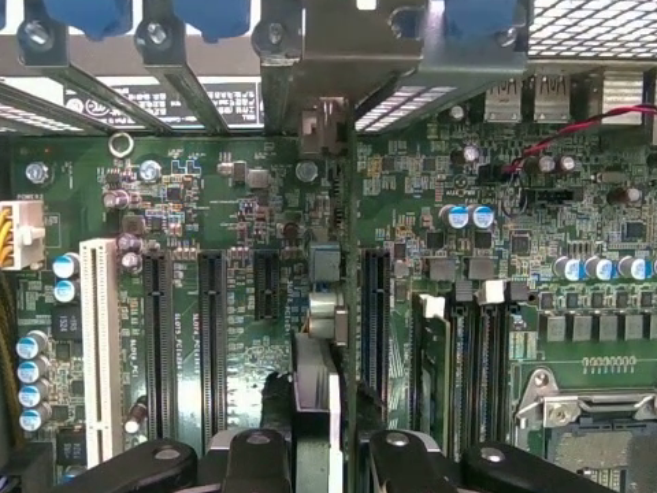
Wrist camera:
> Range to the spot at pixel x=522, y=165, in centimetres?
approximately 20.8 cm
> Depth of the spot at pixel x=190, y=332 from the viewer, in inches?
approximately 8.0 in
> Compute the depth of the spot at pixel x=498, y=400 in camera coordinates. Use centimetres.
approximately 21.8 cm
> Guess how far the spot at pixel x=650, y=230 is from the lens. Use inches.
approximately 8.7 in
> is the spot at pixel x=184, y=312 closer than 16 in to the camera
yes
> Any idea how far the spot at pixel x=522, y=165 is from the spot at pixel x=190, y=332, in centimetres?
approximately 14.1 cm
